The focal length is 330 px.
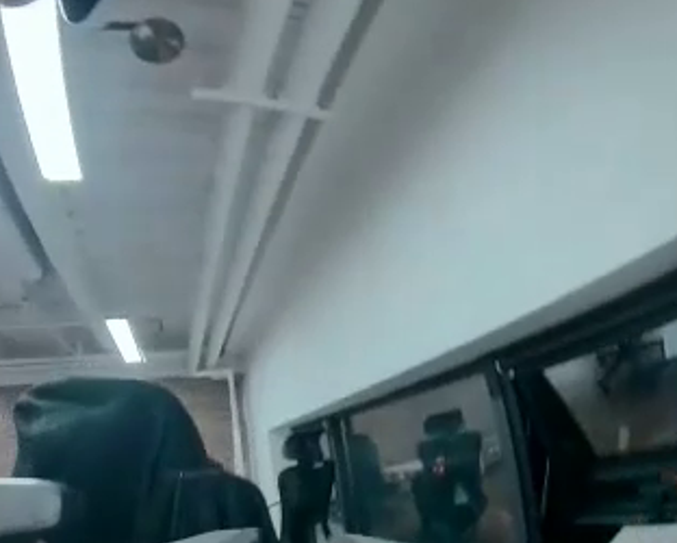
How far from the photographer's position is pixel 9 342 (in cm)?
276.5

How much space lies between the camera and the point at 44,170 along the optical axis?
3.809 feet

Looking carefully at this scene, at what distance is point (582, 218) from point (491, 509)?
4.260 ft

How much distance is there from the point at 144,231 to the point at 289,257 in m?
1.185

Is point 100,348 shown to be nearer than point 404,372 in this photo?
No

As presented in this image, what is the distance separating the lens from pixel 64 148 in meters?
1.134

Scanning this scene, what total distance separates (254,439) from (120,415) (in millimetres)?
3588

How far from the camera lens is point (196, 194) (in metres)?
2.251

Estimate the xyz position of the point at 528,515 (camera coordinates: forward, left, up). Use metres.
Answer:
(0.938, -0.775, -0.866)

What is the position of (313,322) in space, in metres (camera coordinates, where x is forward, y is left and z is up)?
(2.282, 0.173, -0.353)

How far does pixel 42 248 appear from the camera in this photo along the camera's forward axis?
78.94 inches

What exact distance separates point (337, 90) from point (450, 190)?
774mm

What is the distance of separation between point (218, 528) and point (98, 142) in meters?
2.195

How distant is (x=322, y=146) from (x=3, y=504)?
194.2 cm

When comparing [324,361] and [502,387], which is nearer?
[502,387]

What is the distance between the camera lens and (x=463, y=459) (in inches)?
57.08

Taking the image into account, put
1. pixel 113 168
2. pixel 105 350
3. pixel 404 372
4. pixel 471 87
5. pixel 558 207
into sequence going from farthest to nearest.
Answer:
pixel 105 350
pixel 113 168
pixel 404 372
pixel 471 87
pixel 558 207

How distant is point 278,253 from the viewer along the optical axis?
8.539ft

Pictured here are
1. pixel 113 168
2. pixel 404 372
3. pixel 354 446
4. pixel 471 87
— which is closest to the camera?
pixel 471 87

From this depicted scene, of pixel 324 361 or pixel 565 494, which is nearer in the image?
pixel 565 494

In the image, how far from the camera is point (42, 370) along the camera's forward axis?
2961 millimetres

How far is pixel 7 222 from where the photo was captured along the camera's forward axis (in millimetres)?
1607

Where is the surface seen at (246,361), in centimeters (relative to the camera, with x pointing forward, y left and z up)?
(389.5, 116.8, -110.8)
